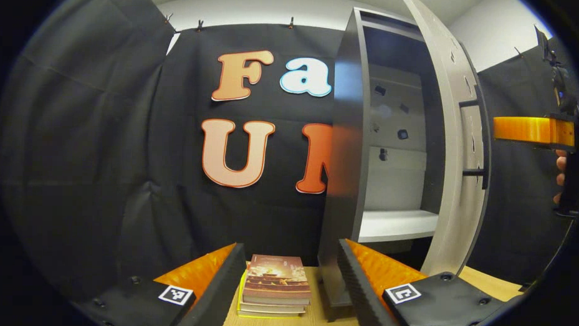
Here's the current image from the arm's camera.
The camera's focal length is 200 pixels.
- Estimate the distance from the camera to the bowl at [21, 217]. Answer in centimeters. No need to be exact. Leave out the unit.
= Bowl not visible.
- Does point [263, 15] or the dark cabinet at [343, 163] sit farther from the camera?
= point [263, 15]
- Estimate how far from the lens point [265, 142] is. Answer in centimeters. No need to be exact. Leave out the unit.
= 74
